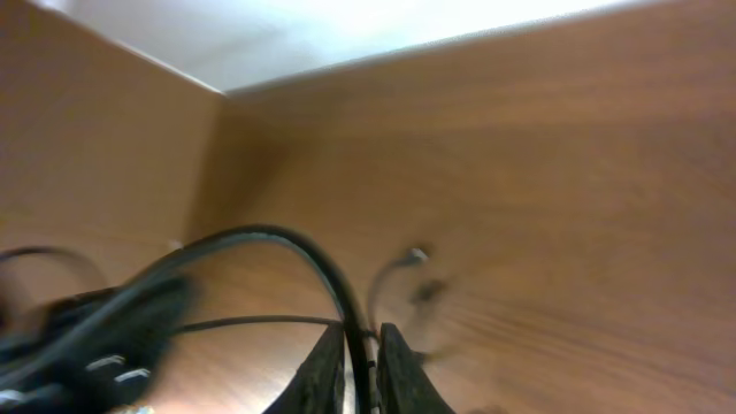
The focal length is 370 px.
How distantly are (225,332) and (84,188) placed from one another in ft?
1.401

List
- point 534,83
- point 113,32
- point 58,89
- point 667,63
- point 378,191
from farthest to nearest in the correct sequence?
point 113,32
point 58,89
point 378,191
point 534,83
point 667,63

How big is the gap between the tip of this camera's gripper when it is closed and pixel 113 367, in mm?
222

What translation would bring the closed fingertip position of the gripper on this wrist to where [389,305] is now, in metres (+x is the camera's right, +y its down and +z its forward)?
(0.037, 0.114, 0.466)

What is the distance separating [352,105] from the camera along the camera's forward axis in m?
0.733

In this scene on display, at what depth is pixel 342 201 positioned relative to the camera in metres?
0.680

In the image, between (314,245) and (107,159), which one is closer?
(314,245)

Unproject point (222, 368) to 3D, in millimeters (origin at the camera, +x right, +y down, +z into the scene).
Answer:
(-297, 339, 774)

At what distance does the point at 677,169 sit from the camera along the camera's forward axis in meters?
0.384

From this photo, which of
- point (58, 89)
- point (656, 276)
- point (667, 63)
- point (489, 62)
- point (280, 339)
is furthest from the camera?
point (58, 89)

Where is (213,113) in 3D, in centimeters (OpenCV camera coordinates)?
(-40.1, -24.6, 98.6)

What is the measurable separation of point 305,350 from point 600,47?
0.625 m

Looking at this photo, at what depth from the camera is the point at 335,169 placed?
71.4 centimetres

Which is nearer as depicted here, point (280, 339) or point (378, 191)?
point (378, 191)

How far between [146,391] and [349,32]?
1.864 feet

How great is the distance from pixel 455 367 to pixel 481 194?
0.751ft

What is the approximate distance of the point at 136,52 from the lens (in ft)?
2.763

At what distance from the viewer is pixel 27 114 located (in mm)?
707

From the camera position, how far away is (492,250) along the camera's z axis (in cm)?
48.4

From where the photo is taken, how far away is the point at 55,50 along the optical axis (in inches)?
28.96

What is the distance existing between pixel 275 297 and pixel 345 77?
18.28 inches

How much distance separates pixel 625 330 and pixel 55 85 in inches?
40.18

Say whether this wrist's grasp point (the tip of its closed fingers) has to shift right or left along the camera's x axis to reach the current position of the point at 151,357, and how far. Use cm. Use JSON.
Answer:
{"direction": "left", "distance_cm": 14.5}

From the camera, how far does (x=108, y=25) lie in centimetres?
76.6

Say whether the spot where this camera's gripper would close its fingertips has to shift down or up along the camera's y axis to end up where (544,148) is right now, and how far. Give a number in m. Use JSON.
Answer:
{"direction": "up", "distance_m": 0.108}

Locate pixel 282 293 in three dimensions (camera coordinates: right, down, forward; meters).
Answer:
(-0.158, 0.169, 0.717)

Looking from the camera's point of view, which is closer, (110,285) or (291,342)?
(291,342)
